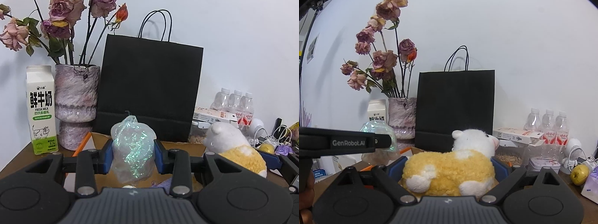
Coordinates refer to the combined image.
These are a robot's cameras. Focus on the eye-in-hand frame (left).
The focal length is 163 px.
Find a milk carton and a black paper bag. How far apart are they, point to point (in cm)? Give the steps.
Milk carton: at (41, 110), depth: about 36.1 cm
Black paper bag: at (150, 88), depth: about 40.7 cm
Gap across the image: about 27.8 cm
Depth gap = 40.7 - 36.1 = 4.6 cm
Total distance = sqrt(gap across the image^2 + depth gap^2) = sqrt(27.8^2 + 4.6^2) = 28.2 cm
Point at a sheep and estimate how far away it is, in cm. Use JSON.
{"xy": [235, 149], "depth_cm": 16.1}
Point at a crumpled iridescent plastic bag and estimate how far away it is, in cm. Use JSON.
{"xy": [132, 152], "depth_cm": 12.8}
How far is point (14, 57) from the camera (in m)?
0.472
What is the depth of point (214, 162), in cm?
8.4
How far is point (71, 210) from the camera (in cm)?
4.5
